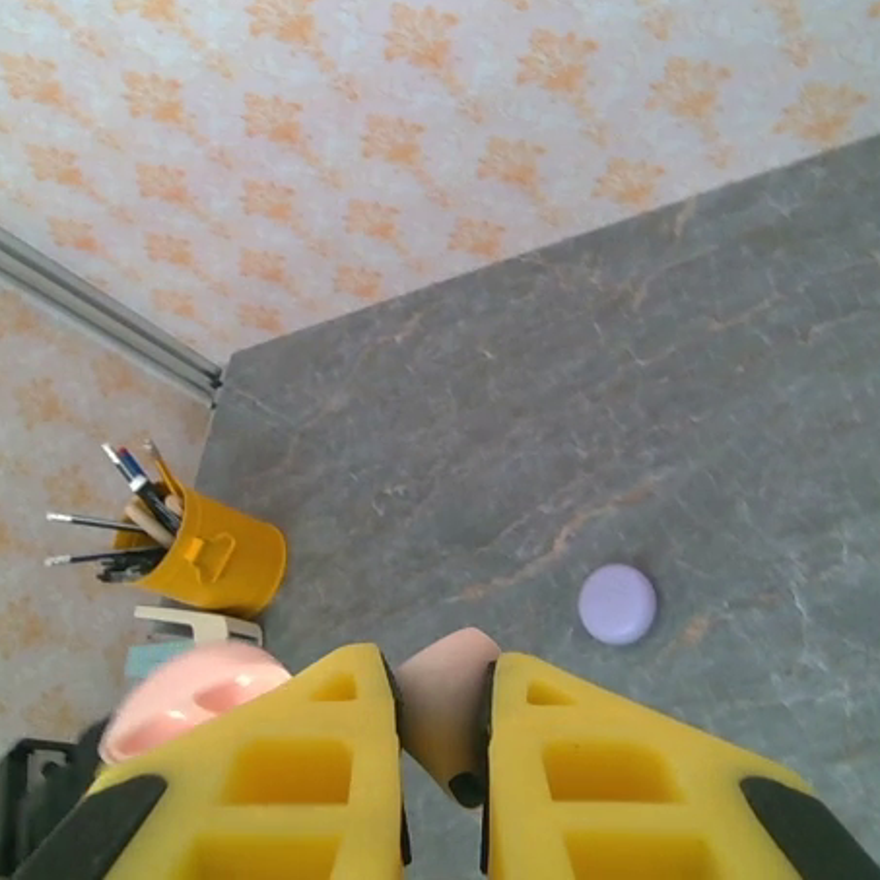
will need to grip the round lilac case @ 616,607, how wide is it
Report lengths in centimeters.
Roughly 4.9 centimeters
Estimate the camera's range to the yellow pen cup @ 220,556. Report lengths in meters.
Roughly 0.622 meters
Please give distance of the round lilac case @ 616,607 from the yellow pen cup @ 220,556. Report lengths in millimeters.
Roughly 331 millimeters
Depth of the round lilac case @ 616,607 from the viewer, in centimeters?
Roughly 46.4 centimeters
